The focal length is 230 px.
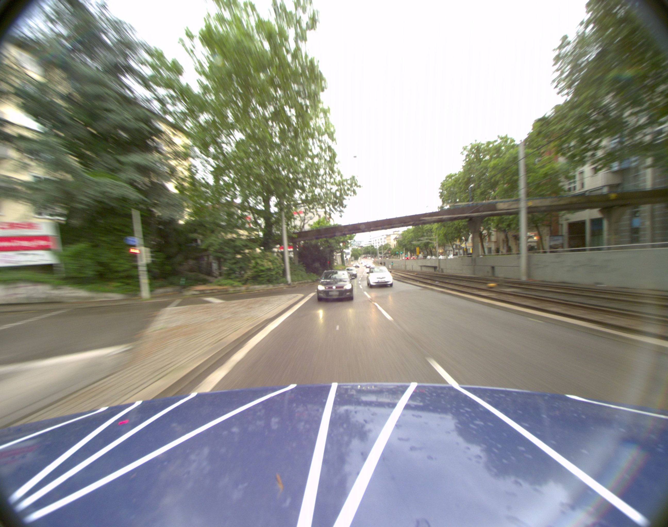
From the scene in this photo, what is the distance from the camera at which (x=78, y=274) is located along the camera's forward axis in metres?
12.4

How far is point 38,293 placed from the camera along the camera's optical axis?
1179 cm

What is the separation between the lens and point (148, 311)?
10.1 meters

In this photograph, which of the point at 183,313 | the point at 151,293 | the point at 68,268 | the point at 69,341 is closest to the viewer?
the point at 69,341

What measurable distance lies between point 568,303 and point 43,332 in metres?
17.5

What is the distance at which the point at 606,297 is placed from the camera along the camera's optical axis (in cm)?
975

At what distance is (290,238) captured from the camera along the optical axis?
1007 inches

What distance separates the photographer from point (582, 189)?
99.2 ft

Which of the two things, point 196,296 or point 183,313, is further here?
point 196,296

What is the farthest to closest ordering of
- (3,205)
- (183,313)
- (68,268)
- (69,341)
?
1. (3,205)
2. (68,268)
3. (183,313)
4. (69,341)

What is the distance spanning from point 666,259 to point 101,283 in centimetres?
2727

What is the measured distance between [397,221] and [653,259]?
1629cm

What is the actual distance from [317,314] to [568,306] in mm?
9351

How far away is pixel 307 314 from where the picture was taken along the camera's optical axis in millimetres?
8357

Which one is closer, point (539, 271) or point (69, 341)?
point (69, 341)

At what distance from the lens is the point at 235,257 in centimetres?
1676

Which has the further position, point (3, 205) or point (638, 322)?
point (3, 205)

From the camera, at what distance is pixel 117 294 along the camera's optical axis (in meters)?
13.5

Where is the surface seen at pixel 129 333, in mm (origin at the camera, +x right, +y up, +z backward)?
(-5684, -1849, -6471)

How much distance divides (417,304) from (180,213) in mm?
14884

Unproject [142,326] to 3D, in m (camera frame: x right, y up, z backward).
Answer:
(-5.93, -1.86, -7.20)

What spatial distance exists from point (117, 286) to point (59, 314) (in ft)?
13.4

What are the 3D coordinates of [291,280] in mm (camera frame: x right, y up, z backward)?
(-3920, -1295, -20928)
